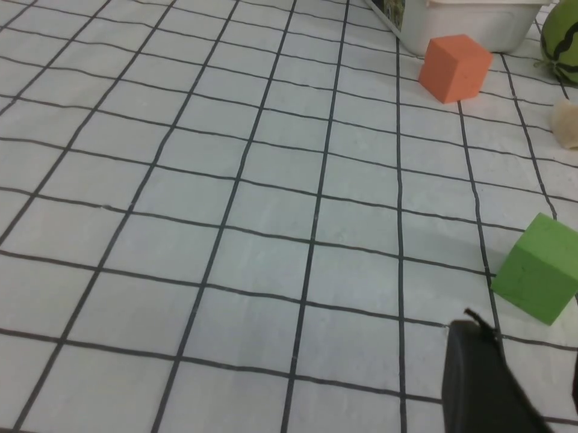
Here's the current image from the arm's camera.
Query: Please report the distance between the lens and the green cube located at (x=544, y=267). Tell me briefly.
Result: Looks like 24.7 centimeters.
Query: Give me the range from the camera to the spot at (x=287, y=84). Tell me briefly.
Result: Looks like 38.7 centimeters.
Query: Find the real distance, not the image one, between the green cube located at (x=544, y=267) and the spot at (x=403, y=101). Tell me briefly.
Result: Straight line: 18.4 centimeters.
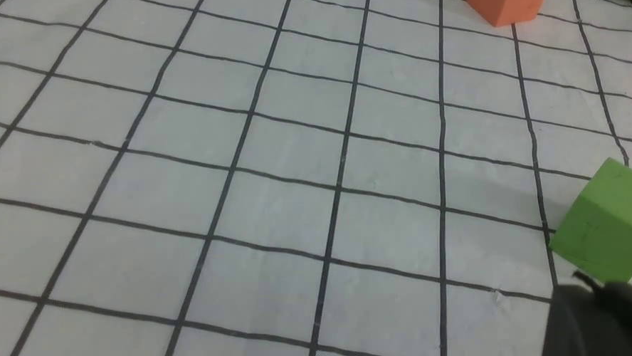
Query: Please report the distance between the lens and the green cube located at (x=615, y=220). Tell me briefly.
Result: Looks like 24.8 centimeters.
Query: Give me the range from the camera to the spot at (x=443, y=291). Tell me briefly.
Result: Looks like 25.2 centimeters.
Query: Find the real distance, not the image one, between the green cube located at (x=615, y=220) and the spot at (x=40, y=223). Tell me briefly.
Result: Straight line: 22.1 centimeters.
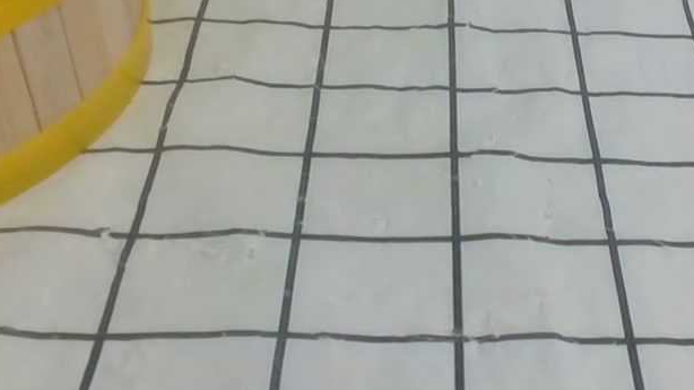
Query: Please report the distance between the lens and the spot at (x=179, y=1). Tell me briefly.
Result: Looks like 42.5 centimeters.
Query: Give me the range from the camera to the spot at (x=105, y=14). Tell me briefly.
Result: Looks like 34.7 centimeters.
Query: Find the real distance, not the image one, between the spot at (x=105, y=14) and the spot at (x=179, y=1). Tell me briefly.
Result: Straight line: 8.1 centimeters.
